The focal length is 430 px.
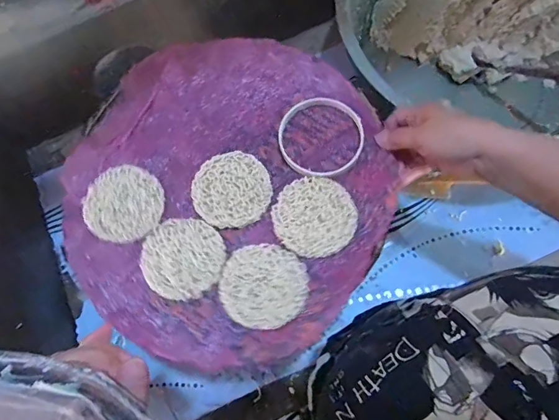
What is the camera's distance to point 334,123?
466 mm

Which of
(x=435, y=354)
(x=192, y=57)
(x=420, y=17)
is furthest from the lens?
(x=420, y=17)

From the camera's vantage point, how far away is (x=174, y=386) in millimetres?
589

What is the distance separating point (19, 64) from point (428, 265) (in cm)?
67.6

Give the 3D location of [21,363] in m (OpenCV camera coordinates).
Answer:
(-0.125, 0.074, 0.209)

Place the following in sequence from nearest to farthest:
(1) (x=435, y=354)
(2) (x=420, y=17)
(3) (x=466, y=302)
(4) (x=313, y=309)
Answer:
(1) (x=435, y=354)
(3) (x=466, y=302)
(4) (x=313, y=309)
(2) (x=420, y=17)

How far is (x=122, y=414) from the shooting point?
206 millimetres

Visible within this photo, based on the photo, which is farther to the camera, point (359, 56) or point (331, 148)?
point (359, 56)

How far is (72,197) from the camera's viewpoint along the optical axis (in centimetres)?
44.7

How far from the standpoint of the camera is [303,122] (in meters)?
0.47

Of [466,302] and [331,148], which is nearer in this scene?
[466,302]

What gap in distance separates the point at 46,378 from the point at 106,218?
0.832 ft

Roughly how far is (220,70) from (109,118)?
136mm

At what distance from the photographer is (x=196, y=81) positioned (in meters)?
0.48

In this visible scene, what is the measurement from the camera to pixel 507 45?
69.5 centimetres

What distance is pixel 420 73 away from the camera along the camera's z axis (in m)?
0.71

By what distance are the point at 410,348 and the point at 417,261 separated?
30.3 centimetres

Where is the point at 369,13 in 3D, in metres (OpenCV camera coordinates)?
(0.144, -0.313, 0.686)

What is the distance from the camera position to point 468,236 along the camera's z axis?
0.62 metres

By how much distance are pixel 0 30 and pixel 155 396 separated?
23.85 inches

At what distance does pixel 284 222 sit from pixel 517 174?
213 millimetres

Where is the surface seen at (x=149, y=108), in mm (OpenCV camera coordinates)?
(-146, -114, 484)
